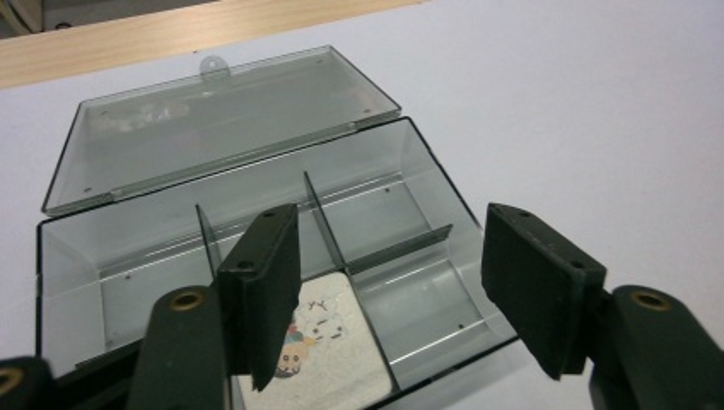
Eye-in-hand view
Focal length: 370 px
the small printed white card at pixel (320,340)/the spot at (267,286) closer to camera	the spot at (267,286)
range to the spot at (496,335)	19 cm
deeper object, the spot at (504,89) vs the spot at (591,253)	the spot at (504,89)
